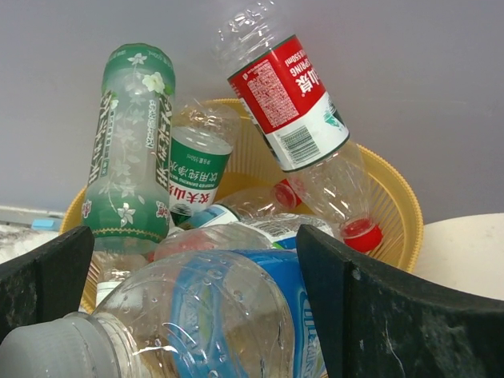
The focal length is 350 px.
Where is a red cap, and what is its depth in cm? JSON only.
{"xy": [362, 233], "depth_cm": 30.3}
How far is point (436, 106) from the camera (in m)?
0.335
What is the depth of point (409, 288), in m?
0.078
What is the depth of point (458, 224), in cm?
31.3
